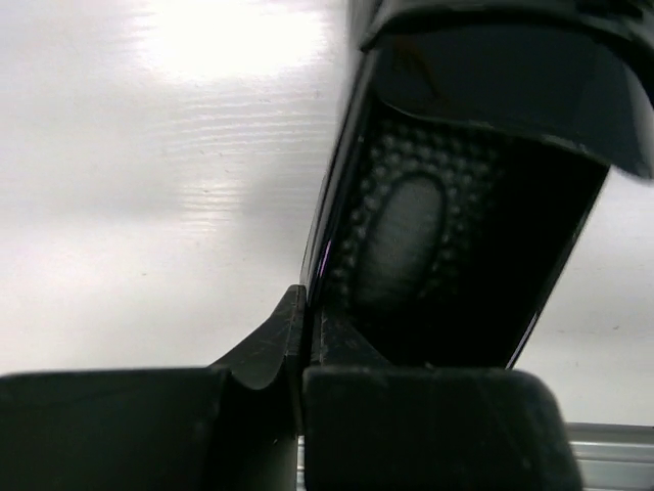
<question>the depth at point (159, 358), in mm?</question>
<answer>283 mm</answer>
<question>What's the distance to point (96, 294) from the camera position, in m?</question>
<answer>0.264 m</answer>
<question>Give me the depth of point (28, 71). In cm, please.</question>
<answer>20.6 cm</answer>
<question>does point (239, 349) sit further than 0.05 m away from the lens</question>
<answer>yes</answer>
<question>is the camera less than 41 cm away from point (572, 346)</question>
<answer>yes</answer>
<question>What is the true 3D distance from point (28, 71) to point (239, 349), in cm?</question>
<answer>21.4 cm</answer>
